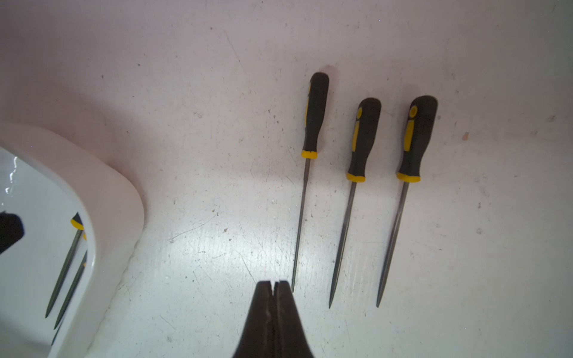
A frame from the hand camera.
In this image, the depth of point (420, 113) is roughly 15.0 centimeters.
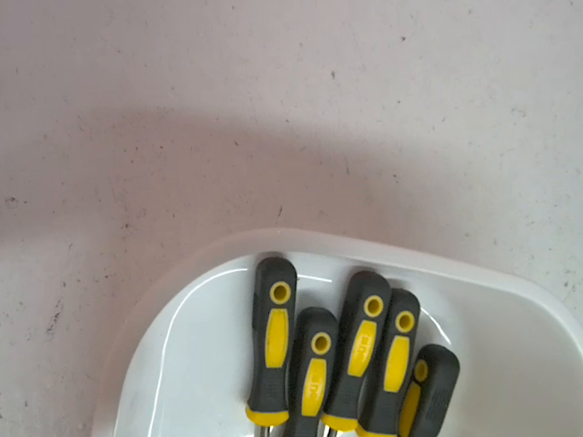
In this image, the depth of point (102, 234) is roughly 18.1 centimeters.
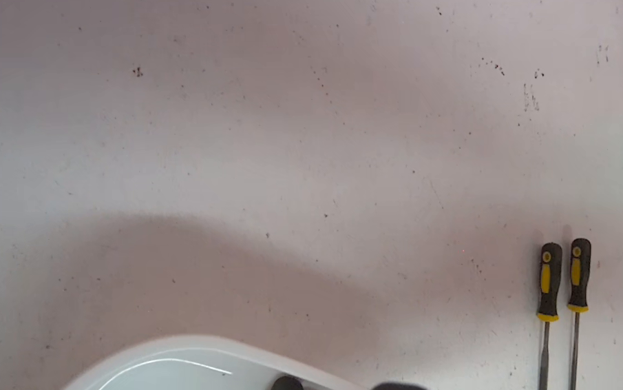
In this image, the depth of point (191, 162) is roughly 26.5 centimeters.
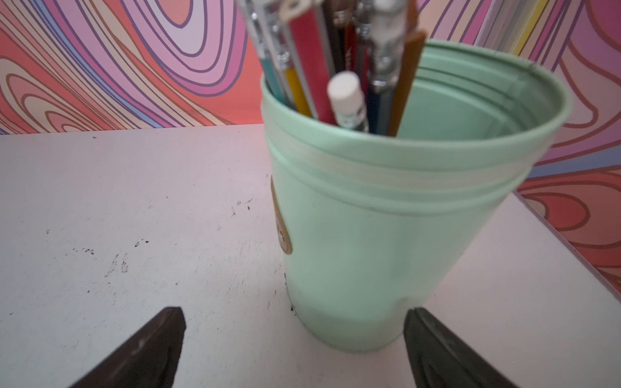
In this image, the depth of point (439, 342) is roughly 7.7 centimeters.
